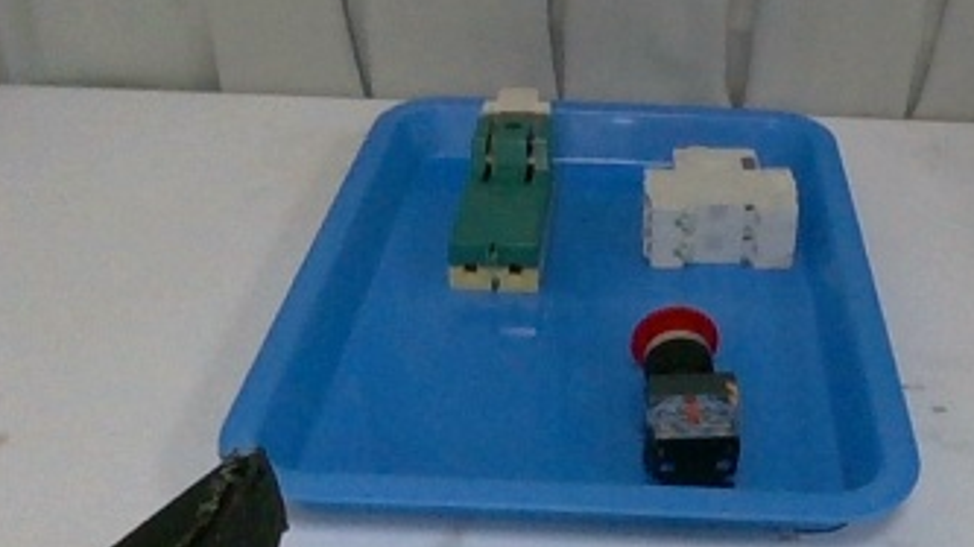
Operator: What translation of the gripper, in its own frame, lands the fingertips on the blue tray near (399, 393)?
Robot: left by 11 centimetres, then down by 25 centimetres, then forward by 33 centimetres
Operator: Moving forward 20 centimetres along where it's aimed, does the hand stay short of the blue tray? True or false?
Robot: true
